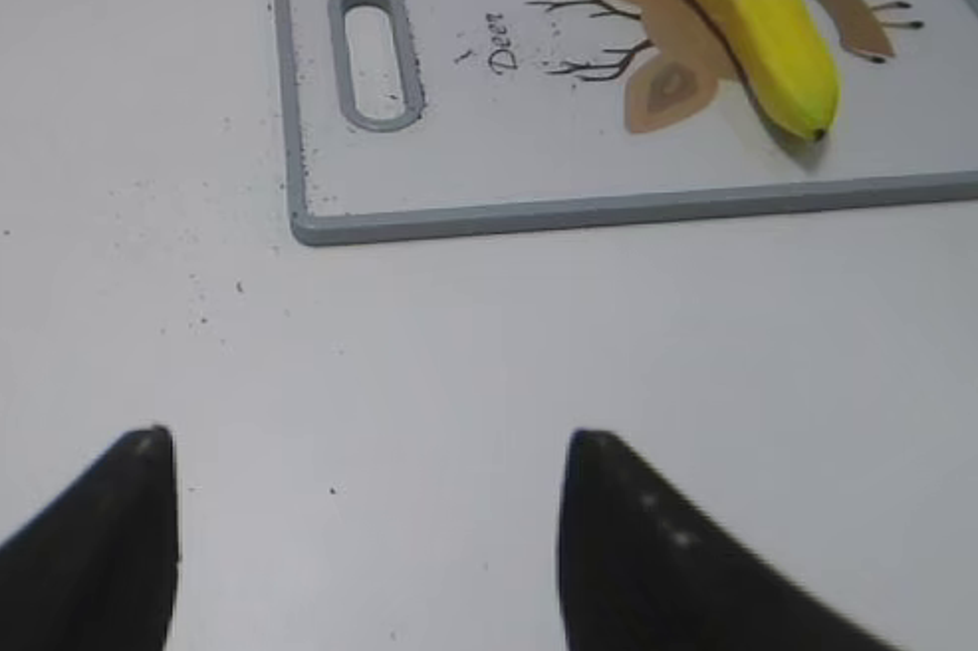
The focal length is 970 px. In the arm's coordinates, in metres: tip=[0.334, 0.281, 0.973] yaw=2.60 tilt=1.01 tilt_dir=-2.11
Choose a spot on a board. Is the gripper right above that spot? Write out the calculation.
Board: pixel (385, 205)
Going straight down, the gripper lands: below the picture
Gap right in the picture ≈ 0.010 m
Gap up in the picture ≈ 0.221 m
Picture right, in the arm's axes = (cos(yaw), sin(yaw)) = (cos(2.60), sin(2.60)) = (-0.857, 0.516)
Picture up, in the arm's axes = (-sin(yaw), cos(yaw)) = (-0.516, -0.857)
Move = gap right · picture right + gap up · picture up = 0.010 · (-0.857, 0.516) + 0.221 · (-0.516, -0.857) = (-0.123, -0.184) m
New position = tip + move = (0.334, 0.281) + (-0.123, -0.184) = (0.211, 0.097) m
Distance to move = √((-0.123)² + (-0.184)²) = 0.221 m
Lined up (within 0.02 m)? 0.221 ≥ 0.02, so no
